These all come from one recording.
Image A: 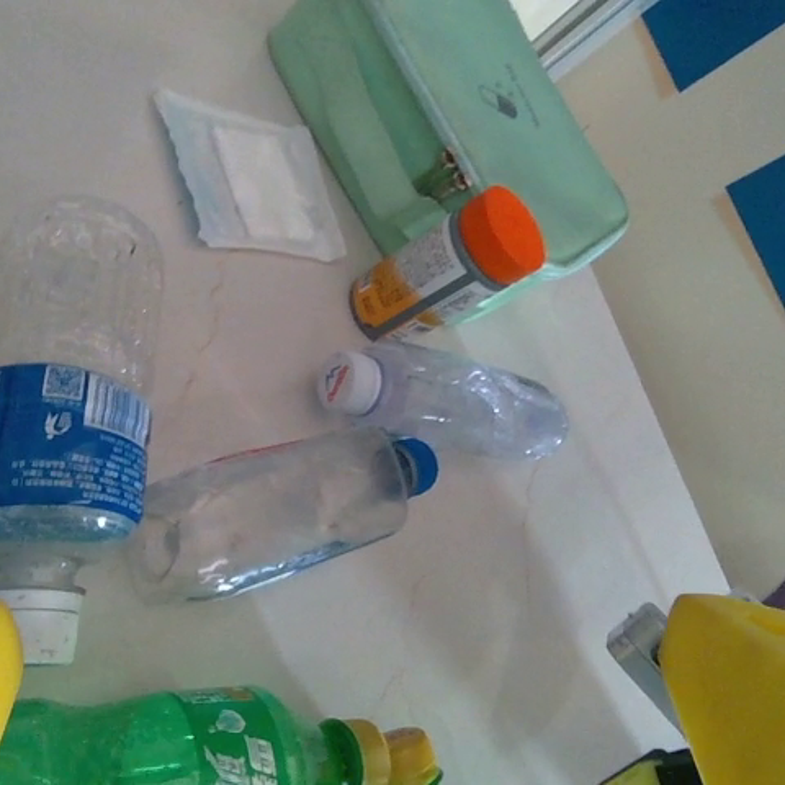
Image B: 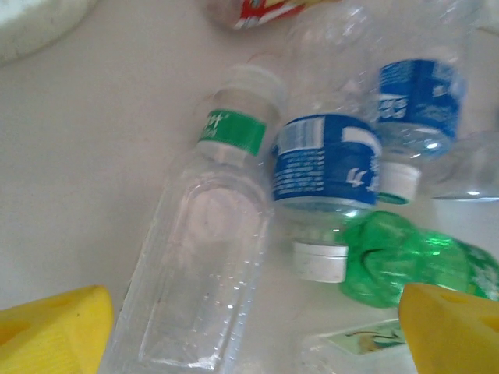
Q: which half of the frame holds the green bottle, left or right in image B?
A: right
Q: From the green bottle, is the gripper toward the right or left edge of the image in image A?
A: right
